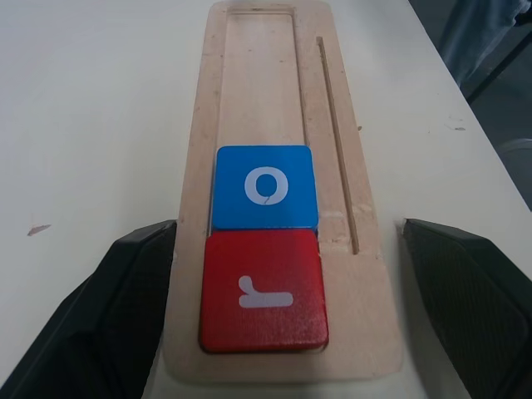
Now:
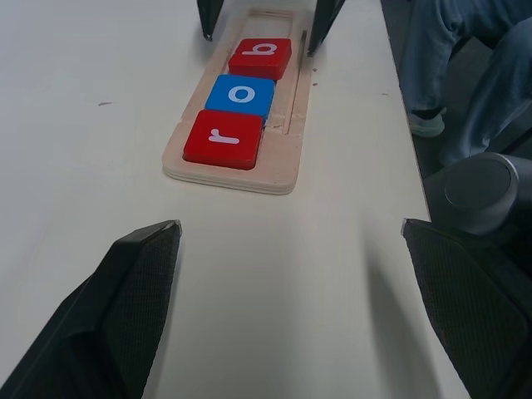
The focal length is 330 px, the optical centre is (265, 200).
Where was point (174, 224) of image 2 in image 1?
on the gripper
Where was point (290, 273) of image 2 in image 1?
out of view
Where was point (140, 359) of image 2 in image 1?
on the gripper
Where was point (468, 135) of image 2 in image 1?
hidden
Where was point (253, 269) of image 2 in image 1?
out of view
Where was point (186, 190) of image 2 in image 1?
hidden
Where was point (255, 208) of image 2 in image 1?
hidden
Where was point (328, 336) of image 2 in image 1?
out of view
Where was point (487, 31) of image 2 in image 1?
out of view
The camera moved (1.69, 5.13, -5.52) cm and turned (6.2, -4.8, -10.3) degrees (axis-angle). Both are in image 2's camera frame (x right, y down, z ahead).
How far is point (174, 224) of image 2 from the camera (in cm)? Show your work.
Match in image 1: it moves with the camera, so can't triangulate
Estimated depth ≈ 10.0 cm
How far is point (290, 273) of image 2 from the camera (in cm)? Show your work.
Match in image 1: out of view, so can't triangulate
Estimated depth ≈ 12.9 cm
